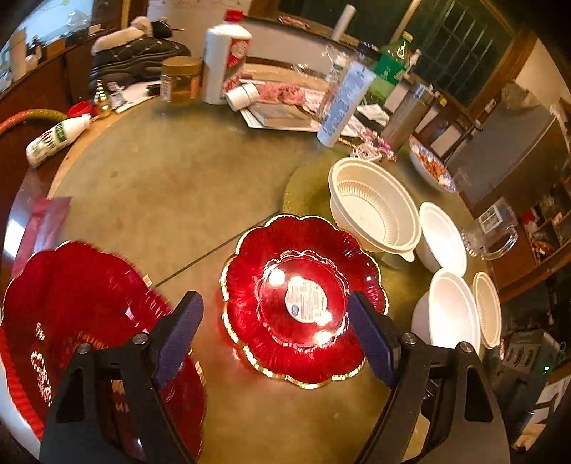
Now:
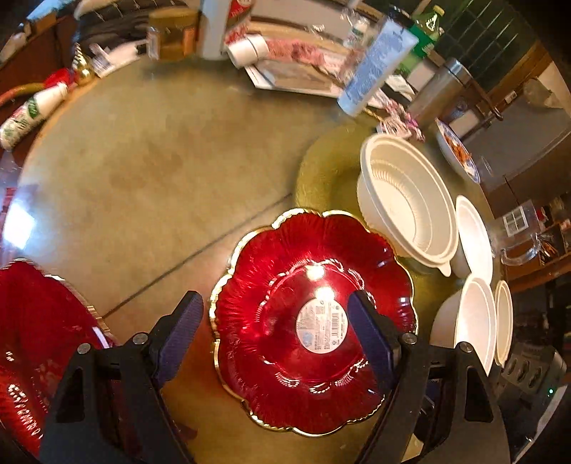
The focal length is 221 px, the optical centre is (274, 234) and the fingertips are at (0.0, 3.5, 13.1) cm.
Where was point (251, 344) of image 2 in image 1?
[250, 313]
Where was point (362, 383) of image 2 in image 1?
[342, 348]
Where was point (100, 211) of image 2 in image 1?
[128, 221]
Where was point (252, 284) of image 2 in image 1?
[249, 270]
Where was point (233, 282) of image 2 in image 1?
[234, 269]
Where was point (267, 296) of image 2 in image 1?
[261, 279]
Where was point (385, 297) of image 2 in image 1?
[355, 279]
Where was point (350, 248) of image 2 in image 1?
[325, 243]
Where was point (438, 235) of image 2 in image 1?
[403, 233]
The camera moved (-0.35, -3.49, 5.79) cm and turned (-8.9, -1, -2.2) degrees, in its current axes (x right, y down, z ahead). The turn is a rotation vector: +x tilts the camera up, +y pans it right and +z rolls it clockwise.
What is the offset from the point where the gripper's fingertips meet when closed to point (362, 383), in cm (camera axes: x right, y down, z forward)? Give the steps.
Match in image 1: (342, 348)
Lens distortion: too large to triangulate
Depth by eye: about 13.1 cm
Right of the camera: about 6.7 cm
Down from the camera: about 11.5 cm
From the fingertips = (right, down, depth) - fingertips = (6.7, 11.5, 13.1) - (0.0, 3.5, 13.1) = (6.7, 8.0, 0.0) cm
Would the fingertips close on that exact spot? no
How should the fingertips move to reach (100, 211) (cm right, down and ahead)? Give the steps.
Match in image 1: (128, 221)
Lens distortion: too large to triangulate
Depth by eye: about 15.8 cm
Right of the camera: about -16.4 cm
Down from the camera: about -2.1 cm
From the fingertips = (right, down, depth) - fingertips = (-16.4, -2.1, 15.8) - (0.0, 3.5, 13.1) = (-16.4, -5.6, 2.7) cm
Would the fingertips close on that exact spot? no
